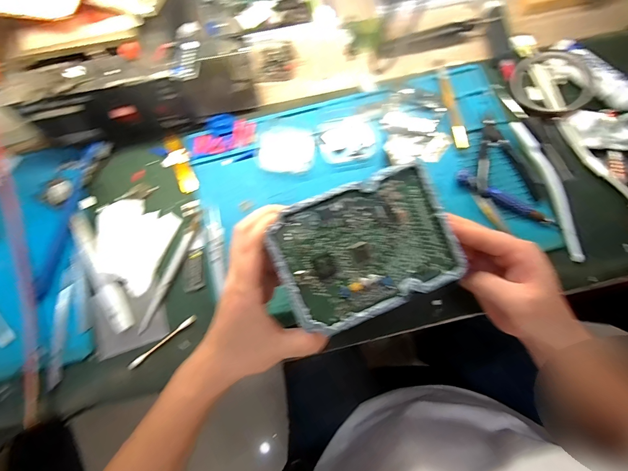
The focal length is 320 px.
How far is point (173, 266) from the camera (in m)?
0.333
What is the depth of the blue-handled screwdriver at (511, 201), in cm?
35.1
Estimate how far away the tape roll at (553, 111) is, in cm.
38.6
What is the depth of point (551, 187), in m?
0.353
